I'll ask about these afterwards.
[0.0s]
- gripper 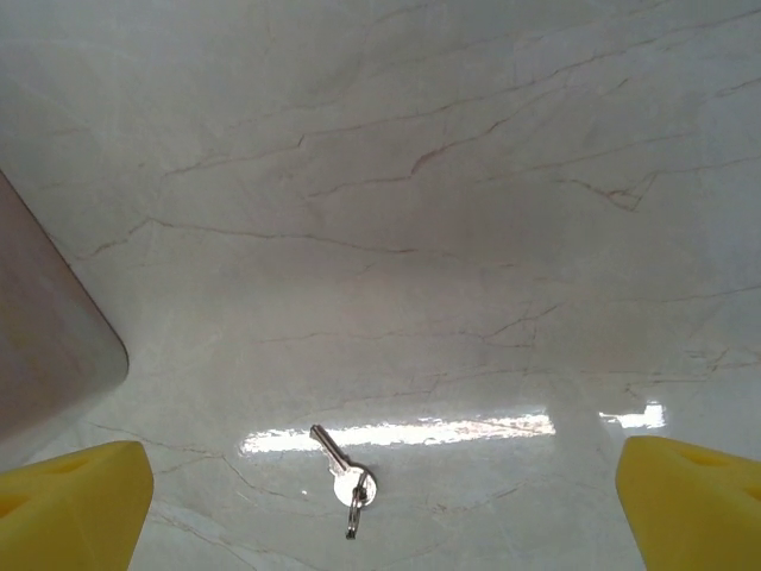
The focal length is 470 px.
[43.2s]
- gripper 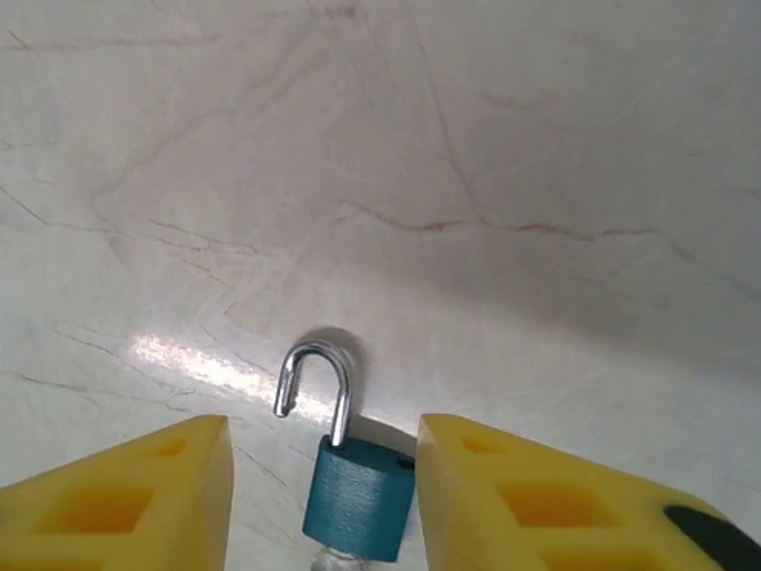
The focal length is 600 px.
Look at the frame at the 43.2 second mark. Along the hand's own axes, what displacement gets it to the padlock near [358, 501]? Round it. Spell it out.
Right: one centimetre, down: five centimetres and forward: three centimetres
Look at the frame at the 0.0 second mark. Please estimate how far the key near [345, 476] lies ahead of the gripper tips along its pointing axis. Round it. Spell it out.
Four centimetres
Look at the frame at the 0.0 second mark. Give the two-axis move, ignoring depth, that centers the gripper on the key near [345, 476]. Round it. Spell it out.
Left: one centimetre and down: five centimetres
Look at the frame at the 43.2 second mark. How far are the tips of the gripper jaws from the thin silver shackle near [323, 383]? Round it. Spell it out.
Six centimetres
